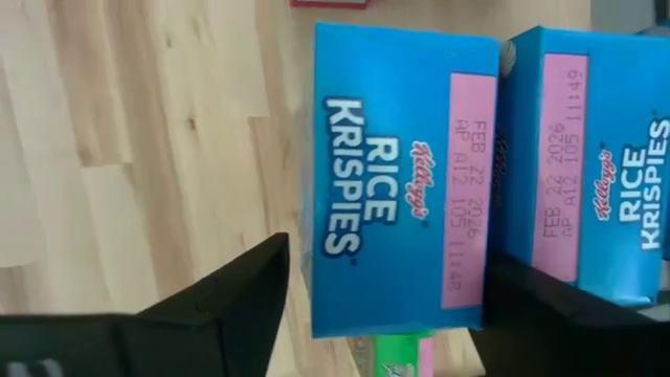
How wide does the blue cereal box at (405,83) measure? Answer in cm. About 4.2 cm across.
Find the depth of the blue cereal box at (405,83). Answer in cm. 7.6 cm from the camera.
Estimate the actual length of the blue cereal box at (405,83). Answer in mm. It's about 69 mm long.
